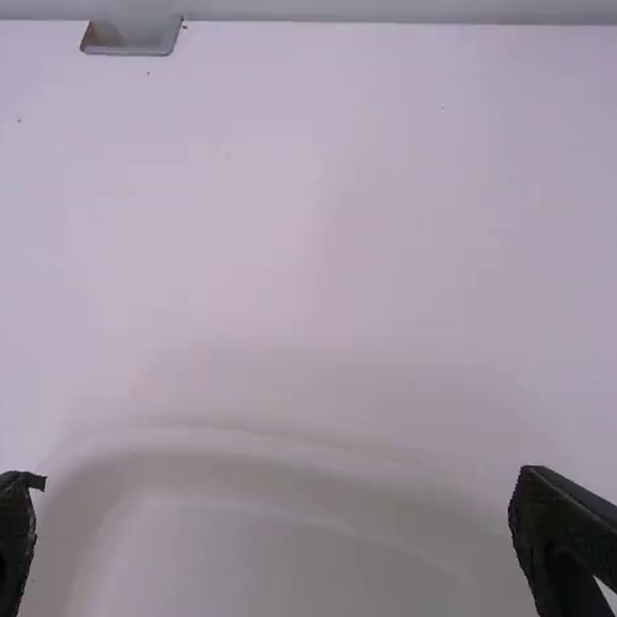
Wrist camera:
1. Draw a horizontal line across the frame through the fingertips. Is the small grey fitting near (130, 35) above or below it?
In the frame, the small grey fitting near (130, 35) is above the fingertips.
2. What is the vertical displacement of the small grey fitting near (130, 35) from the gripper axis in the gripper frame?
Estimate: 3.7 inches up.
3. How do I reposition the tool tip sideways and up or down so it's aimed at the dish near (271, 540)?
Just 0.1 inches to the left and 3.7 inches down.
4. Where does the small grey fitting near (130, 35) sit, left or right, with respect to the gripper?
left
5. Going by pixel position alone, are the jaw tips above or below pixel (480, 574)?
The jaw tips appear above pixel (480, 574) in the image.
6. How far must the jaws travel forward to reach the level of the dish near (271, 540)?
It's 2.8 inches.
